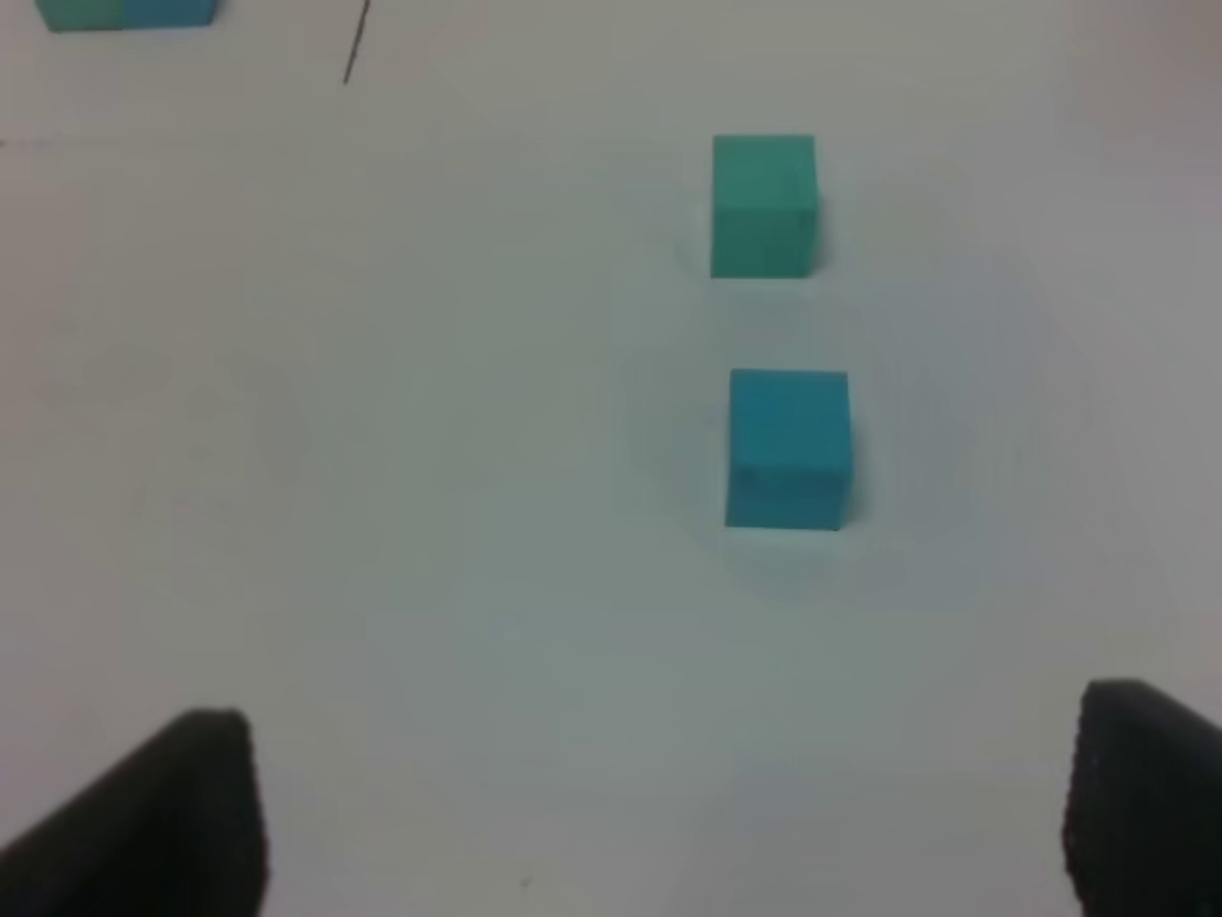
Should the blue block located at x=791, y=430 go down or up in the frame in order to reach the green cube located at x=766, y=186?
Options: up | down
up
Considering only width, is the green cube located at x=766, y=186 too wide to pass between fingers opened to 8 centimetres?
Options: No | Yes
No
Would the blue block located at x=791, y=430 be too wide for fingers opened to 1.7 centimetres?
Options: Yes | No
Yes
